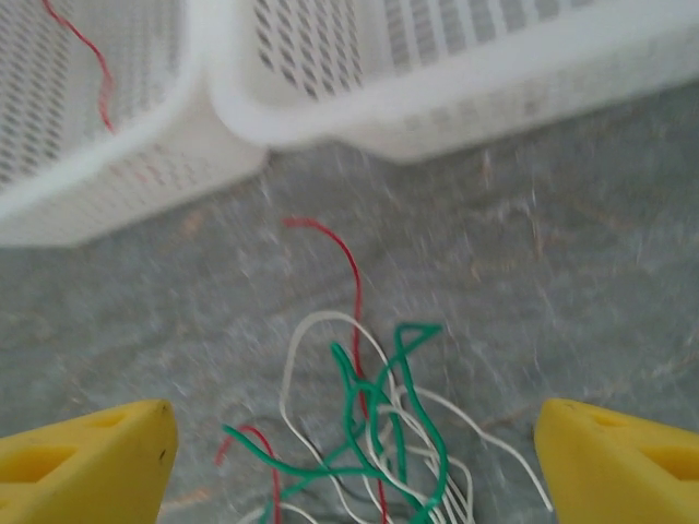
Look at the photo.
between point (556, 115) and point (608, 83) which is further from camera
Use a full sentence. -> Seen from the camera, of point (556, 115) and point (608, 83) the further one is point (556, 115).
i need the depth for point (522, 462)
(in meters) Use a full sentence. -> From where the picture was taken, point (522, 462) is about 0.180 m away.
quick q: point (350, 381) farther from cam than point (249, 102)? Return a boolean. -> True
